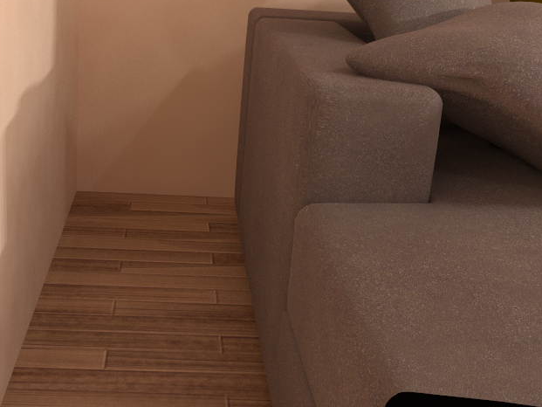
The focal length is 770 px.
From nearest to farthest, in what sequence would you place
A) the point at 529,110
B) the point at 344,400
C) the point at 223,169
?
1. the point at 344,400
2. the point at 529,110
3. the point at 223,169

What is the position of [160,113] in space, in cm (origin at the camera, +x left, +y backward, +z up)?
(41, -285, 34)

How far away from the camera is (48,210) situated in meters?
2.21

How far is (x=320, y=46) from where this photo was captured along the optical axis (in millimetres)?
1819

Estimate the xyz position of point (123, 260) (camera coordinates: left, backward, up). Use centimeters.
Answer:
(46, -239, -18)

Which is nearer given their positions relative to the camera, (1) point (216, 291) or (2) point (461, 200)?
(2) point (461, 200)

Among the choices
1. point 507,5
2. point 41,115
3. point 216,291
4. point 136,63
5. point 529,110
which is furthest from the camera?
point 136,63

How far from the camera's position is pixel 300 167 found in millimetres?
1461

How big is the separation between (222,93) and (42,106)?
96cm

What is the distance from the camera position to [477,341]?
100 cm

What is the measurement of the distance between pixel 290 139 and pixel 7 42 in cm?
61

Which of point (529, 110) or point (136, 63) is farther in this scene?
point (136, 63)

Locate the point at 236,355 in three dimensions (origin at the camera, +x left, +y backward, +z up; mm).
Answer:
(88, -1949, -376)

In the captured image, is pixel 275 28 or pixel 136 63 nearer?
pixel 275 28

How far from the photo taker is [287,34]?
77.7 inches

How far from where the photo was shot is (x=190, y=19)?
2.74 m

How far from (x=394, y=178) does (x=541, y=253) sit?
1.08 ft

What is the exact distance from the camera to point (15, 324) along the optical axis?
1.78 meters

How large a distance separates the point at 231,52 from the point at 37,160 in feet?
3.41

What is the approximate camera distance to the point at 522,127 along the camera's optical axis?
144cm

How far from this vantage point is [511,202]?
1.47 meters

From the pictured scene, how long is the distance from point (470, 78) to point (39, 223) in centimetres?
120

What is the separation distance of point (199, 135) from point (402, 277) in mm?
1834
